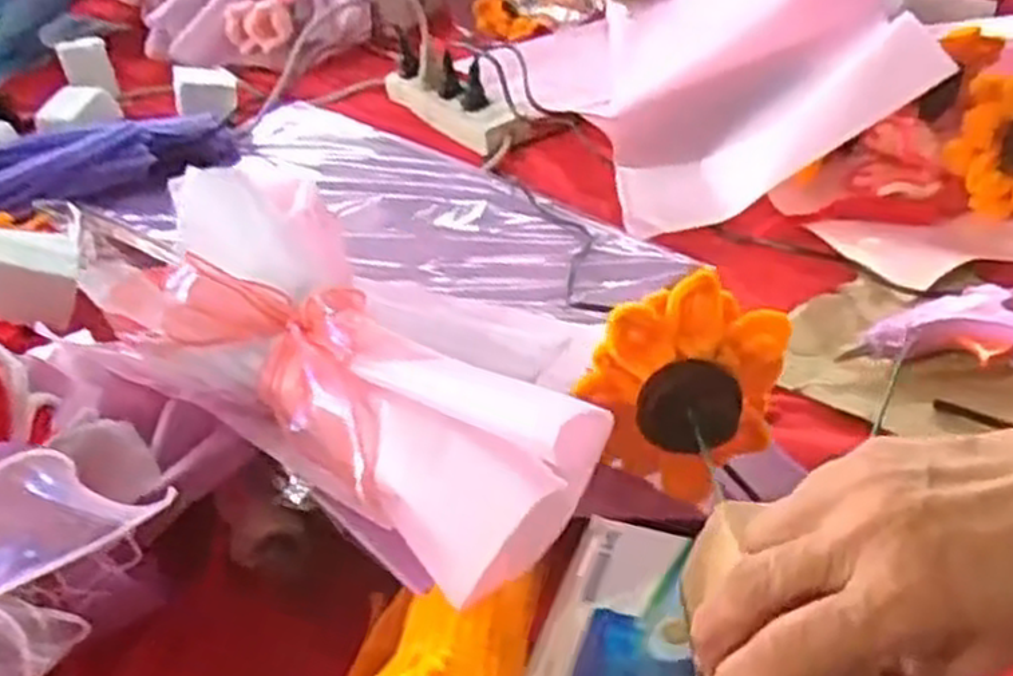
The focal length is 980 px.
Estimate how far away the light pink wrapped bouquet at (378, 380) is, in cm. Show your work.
Opposite edges: (169, 188), (583, 490)
Physical size ≈ 24.5 cm
Size in pixels = √((583 - 169)² + (490 - 188)²) = 512 px
Depth = focal length · physical size / size in pixels = 980 · 24.5 / 512 = 46.9 cm
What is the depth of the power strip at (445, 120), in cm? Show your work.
Opposite edges: (389, 73), (511, 141)
Physical size ≈ 13.7 cm
Size in pixels = √((511 - 389)² + (141 - 73)²) = 140 px
Depth = focal length · physical size / size in pixels = 980 · 13.7 / 140 = 95.9 cm
